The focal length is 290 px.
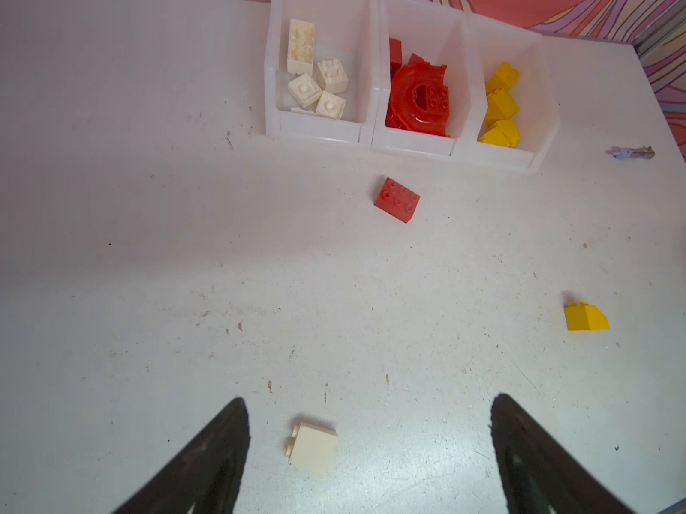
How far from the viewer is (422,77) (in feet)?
1.20

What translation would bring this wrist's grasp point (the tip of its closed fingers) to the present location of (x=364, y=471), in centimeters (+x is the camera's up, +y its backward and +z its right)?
(-15.1, -19.3, 1.5)

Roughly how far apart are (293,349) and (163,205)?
196 mm

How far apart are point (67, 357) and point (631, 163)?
80.7 cm

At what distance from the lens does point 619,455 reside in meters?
0.33

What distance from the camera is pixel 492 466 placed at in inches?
12.13

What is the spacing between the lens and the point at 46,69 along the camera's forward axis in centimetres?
33.3

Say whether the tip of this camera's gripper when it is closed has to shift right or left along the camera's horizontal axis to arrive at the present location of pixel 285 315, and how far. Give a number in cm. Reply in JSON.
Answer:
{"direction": "left", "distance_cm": 6.7}

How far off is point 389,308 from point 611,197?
423mm

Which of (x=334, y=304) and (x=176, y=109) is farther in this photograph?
(x=176, y=109)

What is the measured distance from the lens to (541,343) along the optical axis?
35.2cm

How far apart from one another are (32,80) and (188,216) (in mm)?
209

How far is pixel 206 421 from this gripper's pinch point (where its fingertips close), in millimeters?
245

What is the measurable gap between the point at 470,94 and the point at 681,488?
0.54 m

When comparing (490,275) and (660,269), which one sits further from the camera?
(660,269)

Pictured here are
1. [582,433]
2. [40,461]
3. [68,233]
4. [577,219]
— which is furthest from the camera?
[577,219]

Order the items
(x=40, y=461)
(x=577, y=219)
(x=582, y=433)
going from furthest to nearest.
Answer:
(x=577, y=219)
(x=582, y=433)
(x=40, y=461)

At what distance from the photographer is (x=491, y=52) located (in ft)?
1.31

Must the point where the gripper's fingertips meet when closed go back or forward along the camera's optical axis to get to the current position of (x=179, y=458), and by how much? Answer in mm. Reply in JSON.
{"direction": "back", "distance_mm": 20}

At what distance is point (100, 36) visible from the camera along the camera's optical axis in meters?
0.35

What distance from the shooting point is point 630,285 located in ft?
1.31

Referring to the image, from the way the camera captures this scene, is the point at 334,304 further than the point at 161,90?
No

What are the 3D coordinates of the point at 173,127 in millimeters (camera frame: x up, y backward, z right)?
(137, -341, -190)

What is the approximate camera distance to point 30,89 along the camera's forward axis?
325 millimetres

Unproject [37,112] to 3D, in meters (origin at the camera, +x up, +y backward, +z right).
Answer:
(0.140, -0.320, -0.311)

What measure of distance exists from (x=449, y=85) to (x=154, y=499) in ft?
1.48

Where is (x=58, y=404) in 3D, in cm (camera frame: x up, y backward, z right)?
(-11.7, -26.6, -23.9)
